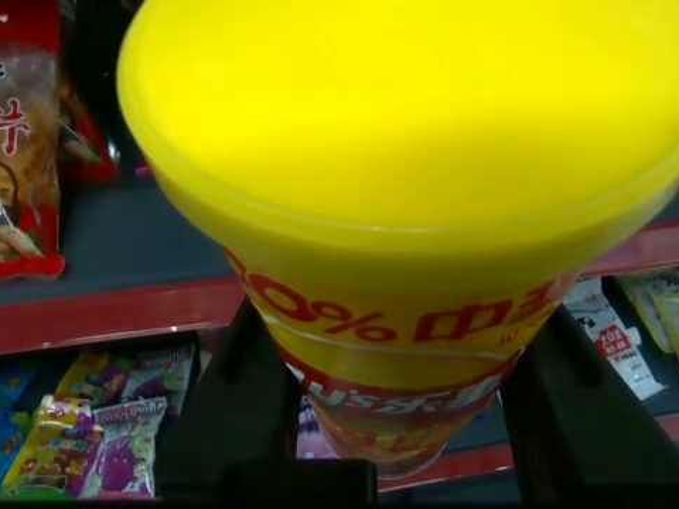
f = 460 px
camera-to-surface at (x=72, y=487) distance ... 651 millimetres
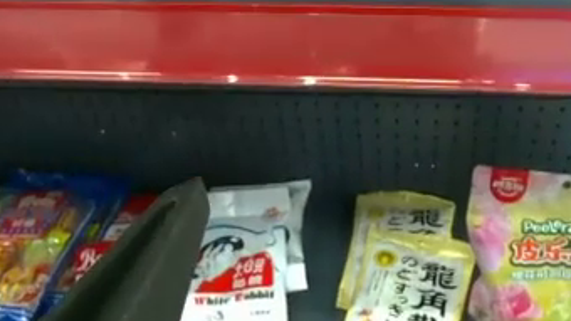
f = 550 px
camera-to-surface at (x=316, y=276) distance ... 678 millimetres
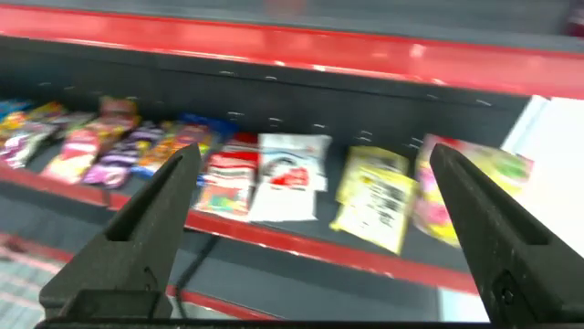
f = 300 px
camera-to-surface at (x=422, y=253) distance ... 593 millimetres
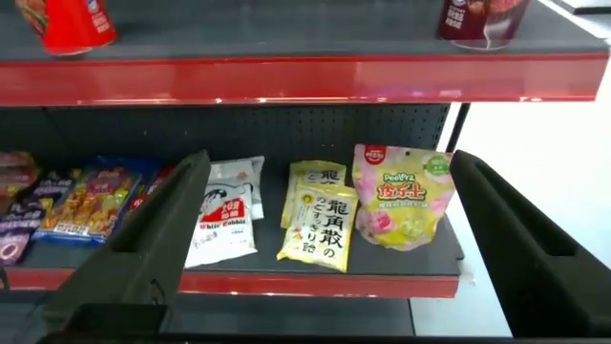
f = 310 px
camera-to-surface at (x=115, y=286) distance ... 68 millimetres
